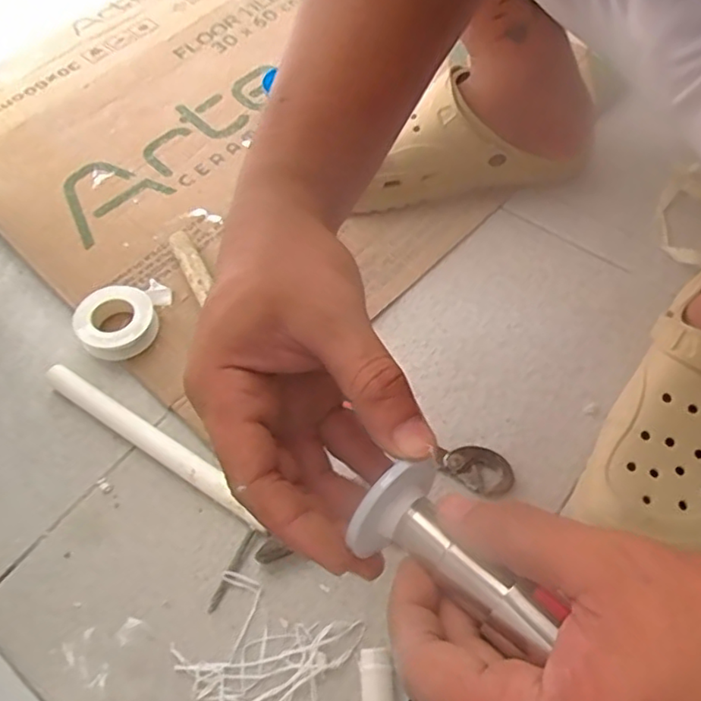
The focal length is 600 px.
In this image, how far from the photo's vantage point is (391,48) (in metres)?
0.282

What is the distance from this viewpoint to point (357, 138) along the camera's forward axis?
277 millimetres

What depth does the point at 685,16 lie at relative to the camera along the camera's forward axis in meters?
0.355

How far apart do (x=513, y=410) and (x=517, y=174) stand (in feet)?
0.781

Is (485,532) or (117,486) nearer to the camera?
(485,532)

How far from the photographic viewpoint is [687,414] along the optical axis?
0.405 meters

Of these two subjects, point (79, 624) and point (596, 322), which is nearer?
point (79, 624)

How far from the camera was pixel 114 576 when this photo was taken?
0.439 m

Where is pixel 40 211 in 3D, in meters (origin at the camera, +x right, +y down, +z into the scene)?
(-0.307, -0.138, 0.612)

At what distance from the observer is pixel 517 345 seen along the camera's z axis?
0.520 m

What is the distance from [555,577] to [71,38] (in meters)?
0.824

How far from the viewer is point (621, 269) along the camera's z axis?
551 mm

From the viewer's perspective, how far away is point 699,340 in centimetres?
40.0

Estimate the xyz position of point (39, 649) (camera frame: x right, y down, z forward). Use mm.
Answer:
(-218, 210, 418)

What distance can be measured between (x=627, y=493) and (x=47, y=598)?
41.6 centimetres

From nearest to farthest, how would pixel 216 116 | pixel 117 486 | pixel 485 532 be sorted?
pixel 485 532 < pixel 117 486 < pixel 216 116

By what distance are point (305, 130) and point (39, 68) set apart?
0.602 meters

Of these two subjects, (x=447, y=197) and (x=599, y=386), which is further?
(x=447, y=197)

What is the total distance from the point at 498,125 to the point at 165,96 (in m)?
0.376

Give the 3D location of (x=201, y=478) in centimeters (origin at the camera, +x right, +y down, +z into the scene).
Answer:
(-11.3, 9.7, 45.3)

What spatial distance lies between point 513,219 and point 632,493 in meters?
0.300

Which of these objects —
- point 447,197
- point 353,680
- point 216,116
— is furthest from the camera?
point 216,116

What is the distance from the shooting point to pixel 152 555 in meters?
0.447
